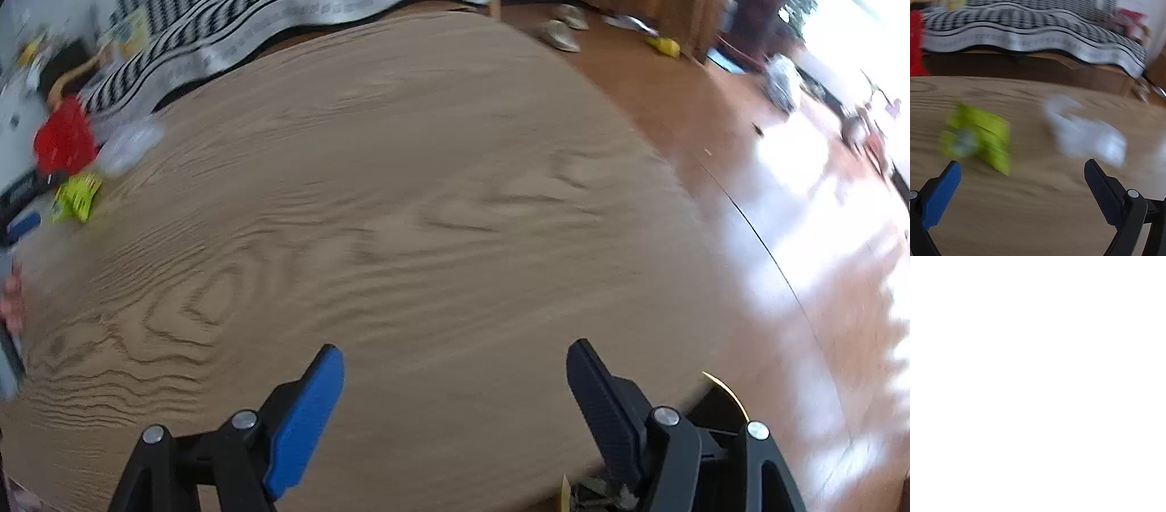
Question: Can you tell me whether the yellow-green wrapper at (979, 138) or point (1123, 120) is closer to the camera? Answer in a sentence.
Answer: The closer one is the yellow-green wrapper at (979, 138).

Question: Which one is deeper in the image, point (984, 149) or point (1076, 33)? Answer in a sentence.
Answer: Point (1076, 33) is more distant.

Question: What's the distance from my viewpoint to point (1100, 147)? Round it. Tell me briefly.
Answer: 24 centimetres.

